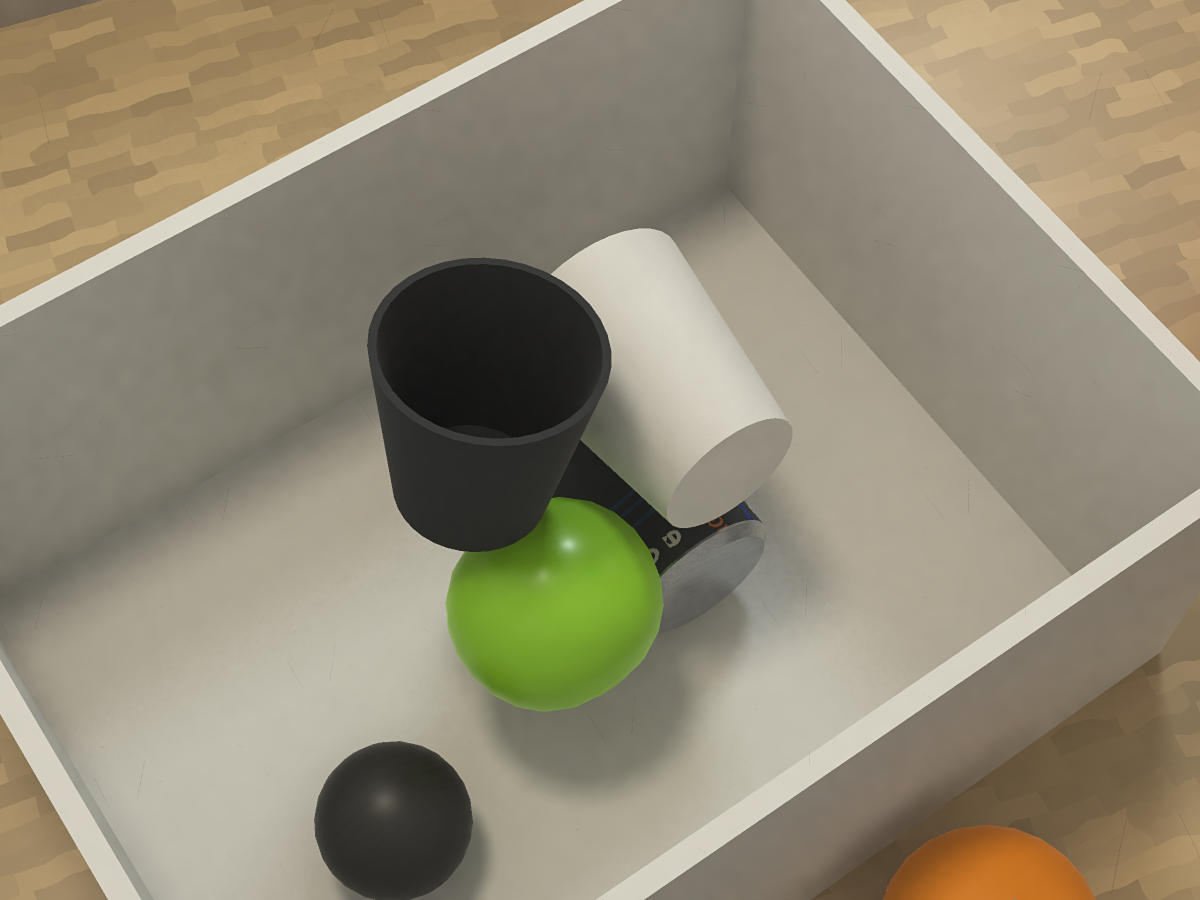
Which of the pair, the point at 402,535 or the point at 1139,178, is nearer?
the point at 402,535

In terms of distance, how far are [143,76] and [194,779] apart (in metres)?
0.363

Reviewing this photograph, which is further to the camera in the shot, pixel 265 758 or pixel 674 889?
pixel 265 758

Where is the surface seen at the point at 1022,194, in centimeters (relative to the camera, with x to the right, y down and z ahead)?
(15.4, -9.3, 71.3)

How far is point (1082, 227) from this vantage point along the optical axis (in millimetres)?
914

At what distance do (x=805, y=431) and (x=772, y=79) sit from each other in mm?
152

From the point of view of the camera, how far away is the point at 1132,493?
0.747 m

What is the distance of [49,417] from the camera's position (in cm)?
73.9

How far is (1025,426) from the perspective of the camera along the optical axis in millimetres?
792

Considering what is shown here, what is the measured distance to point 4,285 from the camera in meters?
0.892

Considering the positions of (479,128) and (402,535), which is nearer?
(479,128)

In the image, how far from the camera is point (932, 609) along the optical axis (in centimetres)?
81.5

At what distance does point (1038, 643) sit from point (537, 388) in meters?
0.198

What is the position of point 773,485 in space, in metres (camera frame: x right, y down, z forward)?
(0.075, 0.015, 0.843)

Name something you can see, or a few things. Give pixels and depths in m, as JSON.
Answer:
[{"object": "ball", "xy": [393, 821], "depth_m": 0.710}]

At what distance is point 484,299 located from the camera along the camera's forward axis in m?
0.689

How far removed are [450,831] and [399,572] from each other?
0.453 ft

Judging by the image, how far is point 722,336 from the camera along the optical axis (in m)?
0.722
